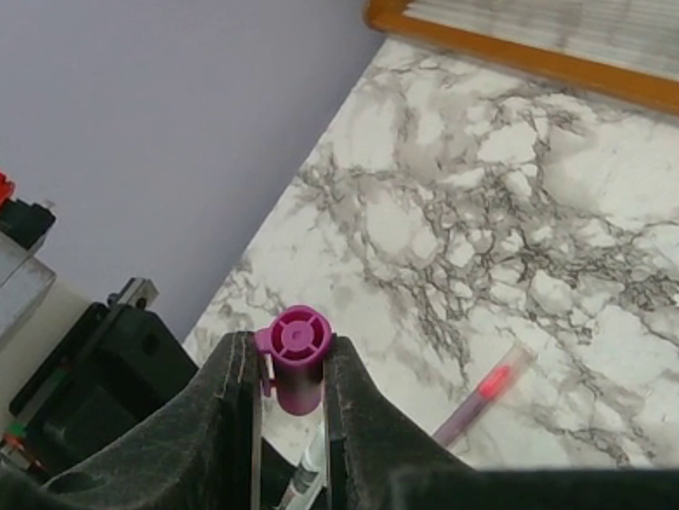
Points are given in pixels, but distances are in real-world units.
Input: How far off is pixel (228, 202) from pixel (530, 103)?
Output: I get 376 mm.
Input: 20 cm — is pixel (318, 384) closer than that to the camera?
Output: yes
